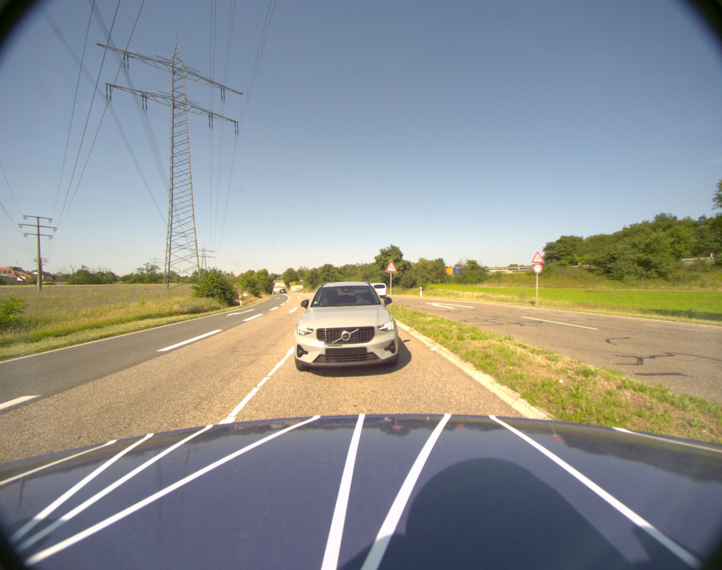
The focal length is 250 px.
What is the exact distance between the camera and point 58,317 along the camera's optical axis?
495 inches

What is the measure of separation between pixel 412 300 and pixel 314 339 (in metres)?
21.7

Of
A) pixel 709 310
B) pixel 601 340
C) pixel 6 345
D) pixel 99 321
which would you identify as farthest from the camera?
pixel 709 310

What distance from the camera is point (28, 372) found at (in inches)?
221

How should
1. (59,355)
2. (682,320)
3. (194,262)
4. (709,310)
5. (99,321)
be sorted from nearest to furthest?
(59,355)
(682,320)
(99,321)
(709,310)
(194,262)

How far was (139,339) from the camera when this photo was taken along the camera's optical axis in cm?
914

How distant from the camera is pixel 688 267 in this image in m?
39.6

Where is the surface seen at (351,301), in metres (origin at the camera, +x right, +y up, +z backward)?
(-0.29, -0.40, -7.20)

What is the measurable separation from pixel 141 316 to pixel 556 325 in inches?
758

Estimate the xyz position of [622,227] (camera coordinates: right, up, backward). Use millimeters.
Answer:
(73734, 17058, -71747)

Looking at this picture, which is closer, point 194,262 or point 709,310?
point 709,310

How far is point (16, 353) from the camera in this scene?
7.50m

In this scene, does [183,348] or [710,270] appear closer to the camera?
[183,348]

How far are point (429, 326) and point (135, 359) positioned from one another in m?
8.27

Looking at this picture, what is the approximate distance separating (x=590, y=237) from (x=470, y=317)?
95186mm

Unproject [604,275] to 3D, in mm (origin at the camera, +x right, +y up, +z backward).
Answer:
(42426, 2234, -44379)

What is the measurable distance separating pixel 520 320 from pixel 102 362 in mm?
13578

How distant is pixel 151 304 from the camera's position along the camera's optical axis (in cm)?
1830

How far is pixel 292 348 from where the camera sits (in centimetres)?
416

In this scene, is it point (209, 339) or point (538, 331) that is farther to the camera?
point (209, 339)

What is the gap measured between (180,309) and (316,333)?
18.0 meters

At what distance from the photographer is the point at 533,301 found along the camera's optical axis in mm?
19118

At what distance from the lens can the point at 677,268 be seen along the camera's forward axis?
39249 millimetres
